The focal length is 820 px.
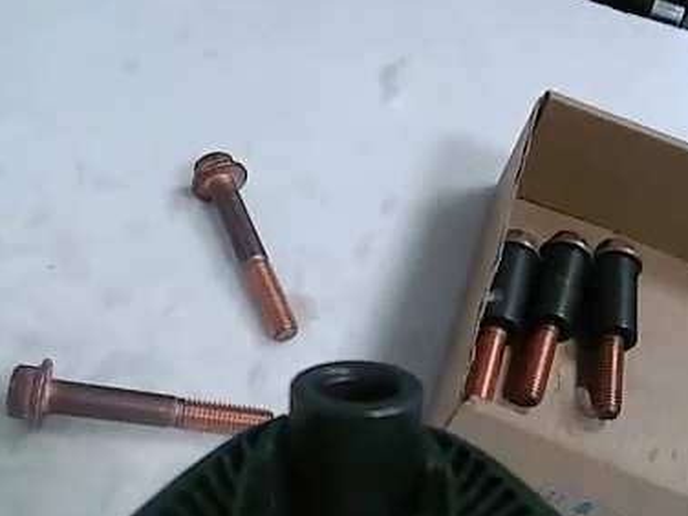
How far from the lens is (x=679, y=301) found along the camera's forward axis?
0.31 meters

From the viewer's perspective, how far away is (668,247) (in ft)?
1.06

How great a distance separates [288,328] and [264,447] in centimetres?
14.9

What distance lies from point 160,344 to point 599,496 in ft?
0.46

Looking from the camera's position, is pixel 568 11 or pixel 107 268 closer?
pixel 107 268

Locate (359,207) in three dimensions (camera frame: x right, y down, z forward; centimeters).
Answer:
(0.6, -1.9, 31.2)

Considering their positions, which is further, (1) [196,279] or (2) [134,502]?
(1) [196,279]

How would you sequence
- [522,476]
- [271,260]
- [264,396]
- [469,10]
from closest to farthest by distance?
[522,476], [264,396], [271,260], [469,10]

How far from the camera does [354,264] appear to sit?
0.965 ft

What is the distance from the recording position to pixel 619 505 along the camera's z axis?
0.22 metres

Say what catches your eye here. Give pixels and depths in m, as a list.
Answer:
- sleeve [352,489]: 0.111 m

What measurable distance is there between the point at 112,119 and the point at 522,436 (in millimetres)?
198

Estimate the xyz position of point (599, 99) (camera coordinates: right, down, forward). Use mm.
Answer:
(118, -73, 382)

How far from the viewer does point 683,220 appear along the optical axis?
31.2cm

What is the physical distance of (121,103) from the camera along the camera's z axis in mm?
325

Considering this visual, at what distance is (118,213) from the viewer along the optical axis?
291 millimetres

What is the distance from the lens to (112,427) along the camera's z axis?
0.24 m

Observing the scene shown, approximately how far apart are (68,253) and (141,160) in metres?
0.05
